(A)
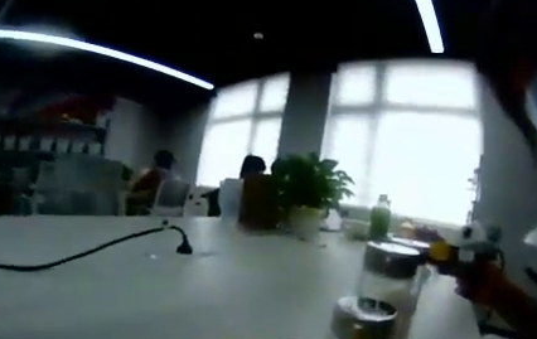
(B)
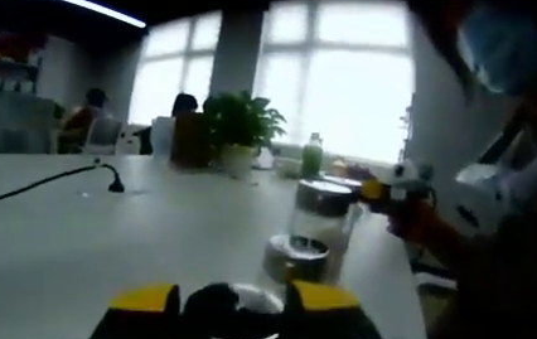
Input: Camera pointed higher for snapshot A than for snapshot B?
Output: Yes.
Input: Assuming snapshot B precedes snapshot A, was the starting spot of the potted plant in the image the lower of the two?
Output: No.
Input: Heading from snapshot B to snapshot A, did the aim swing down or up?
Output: Up.
